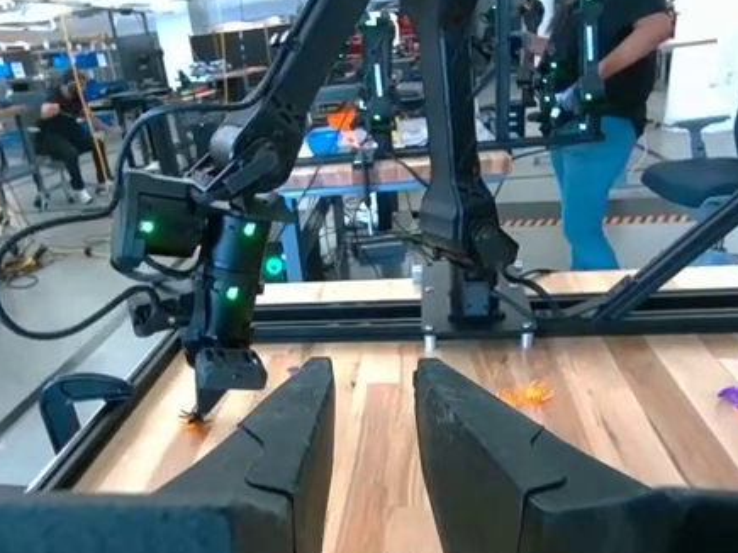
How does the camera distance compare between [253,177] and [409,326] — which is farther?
[409,326]

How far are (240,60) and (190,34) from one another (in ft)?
1.582

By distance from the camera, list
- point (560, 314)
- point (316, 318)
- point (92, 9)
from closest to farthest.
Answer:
point (560, 314) < point (316, 318) < point (92, 9)

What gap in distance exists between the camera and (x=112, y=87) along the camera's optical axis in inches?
190.36

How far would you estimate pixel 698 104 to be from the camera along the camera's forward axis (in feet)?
11.487

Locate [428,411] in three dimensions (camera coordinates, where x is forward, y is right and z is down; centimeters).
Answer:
(9.4, 1.0, 2.3)

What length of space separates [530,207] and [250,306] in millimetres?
3405

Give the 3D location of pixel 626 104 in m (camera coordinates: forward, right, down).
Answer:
(1.698, 0.762, -0.511)

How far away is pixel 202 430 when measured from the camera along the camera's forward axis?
0.525 meters

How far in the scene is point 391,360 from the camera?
618mm

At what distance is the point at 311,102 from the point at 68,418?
1.339 feet

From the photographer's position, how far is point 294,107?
45.6 centimetres

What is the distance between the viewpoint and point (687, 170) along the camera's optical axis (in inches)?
94.37

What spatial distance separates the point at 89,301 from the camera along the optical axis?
3198mm

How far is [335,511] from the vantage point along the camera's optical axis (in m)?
0.420

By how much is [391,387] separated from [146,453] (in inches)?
9.76

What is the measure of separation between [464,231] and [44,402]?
1.554 ft

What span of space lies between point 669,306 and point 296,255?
1312 mm

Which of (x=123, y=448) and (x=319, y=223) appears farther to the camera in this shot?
(x=319, y=223)

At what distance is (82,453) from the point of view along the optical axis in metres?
0.485

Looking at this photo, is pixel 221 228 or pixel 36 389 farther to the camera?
pixel 36 389

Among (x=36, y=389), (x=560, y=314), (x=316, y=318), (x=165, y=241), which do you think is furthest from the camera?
(x=36, y=389)

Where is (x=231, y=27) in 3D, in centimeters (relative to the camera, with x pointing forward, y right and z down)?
(498.8, -126.5, -227.3)
